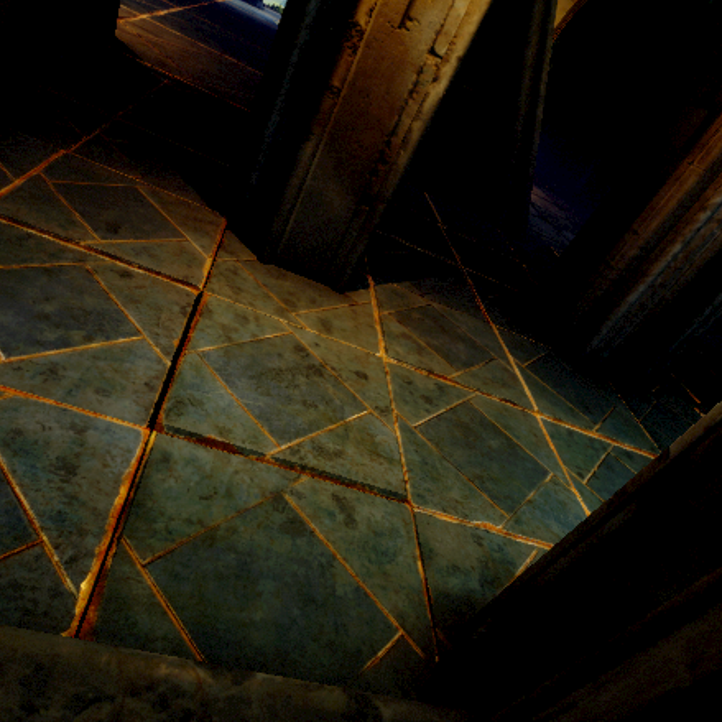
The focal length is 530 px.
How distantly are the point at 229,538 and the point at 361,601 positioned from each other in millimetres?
485

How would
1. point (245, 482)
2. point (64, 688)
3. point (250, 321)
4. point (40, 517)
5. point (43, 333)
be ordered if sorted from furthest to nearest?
1. point (250, 321)
2. point (43, 333)
3. point (245, 482)
4. point (40, 517)
5. point (64, 688)

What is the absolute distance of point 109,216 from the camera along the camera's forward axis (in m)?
2.94

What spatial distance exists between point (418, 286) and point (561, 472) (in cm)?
191

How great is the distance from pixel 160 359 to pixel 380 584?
1298 millimetres

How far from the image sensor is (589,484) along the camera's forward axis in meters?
3.07

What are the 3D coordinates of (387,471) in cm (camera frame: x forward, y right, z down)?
(230, 11, 49)

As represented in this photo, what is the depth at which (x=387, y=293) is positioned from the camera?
3.86 meters

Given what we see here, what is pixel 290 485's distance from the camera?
1.97 meters

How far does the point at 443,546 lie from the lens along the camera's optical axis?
2.13m

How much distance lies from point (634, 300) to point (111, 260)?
362cm

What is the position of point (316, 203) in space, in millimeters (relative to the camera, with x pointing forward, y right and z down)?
(3220, -278, -946)

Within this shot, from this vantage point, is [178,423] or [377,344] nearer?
[178,423]

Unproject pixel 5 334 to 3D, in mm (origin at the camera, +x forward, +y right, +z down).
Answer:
(1937, -1370, -99)

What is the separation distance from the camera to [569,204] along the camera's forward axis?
1319cm

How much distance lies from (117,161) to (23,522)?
9.64 ft

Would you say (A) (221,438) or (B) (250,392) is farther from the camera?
(B) (250,392)

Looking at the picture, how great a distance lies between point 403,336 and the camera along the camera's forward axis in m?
3.43

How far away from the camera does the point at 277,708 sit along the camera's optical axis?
1073 mm

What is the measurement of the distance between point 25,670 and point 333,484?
128cm

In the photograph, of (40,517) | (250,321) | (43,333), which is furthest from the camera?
(250,321)

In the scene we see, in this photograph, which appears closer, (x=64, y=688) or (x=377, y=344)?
(x=64, y=688)

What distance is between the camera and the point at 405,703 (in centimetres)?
123
